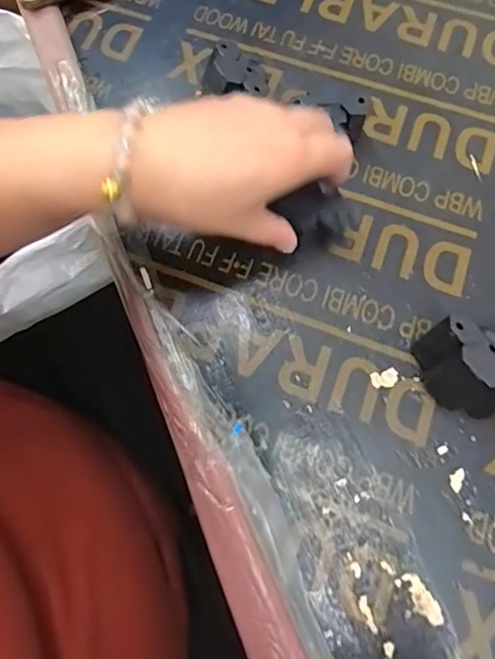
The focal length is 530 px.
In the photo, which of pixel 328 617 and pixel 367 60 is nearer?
pixel 328 617

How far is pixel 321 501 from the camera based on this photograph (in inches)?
13.62

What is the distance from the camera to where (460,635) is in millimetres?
334

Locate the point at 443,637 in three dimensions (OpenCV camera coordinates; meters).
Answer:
(0.107, 0.160, 0.335)

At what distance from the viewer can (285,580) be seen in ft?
1.11

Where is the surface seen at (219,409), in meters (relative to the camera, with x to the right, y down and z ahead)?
(-0.017, 0.045, 0.355)

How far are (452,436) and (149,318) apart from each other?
206 mm

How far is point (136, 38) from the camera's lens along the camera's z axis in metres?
0.40

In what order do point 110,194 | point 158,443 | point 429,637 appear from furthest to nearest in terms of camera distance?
point 158,443 → point 429,637 → point 110,194

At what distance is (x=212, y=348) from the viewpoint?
361 mm

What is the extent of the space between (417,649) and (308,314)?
18.9 cm

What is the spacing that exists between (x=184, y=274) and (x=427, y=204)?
18.2 centimetres

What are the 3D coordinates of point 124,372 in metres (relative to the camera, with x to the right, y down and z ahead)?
(-0.110, 0.031, 0.492)

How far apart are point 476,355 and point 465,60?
248 millimetres

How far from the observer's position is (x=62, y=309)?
570 millimetres

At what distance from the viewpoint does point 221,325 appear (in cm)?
36.3

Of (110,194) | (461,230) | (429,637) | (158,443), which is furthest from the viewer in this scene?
(158,443)

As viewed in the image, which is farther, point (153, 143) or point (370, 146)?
point (370, 146)

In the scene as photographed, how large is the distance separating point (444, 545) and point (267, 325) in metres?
0.16

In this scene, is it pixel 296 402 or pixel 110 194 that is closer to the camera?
pixel 110 194

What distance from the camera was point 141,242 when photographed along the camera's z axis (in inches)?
14.84

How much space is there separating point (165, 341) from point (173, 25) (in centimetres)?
26.3

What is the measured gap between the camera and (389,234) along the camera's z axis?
371 mm
